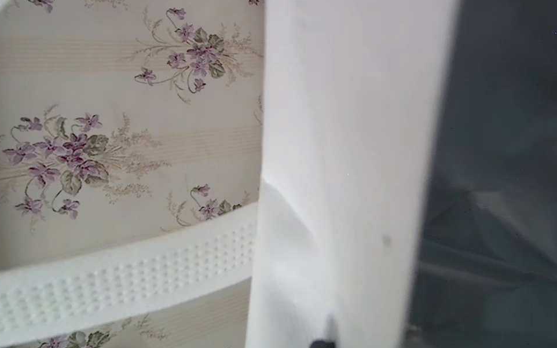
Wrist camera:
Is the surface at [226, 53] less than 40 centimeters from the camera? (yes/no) No
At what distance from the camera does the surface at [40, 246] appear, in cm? About 48.2 centimeters.
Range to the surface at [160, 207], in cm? Maybe 53.5 centimeters.
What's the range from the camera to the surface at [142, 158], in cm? Depth: 52.7 centimeters.
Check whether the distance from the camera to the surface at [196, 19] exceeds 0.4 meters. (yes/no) Yes
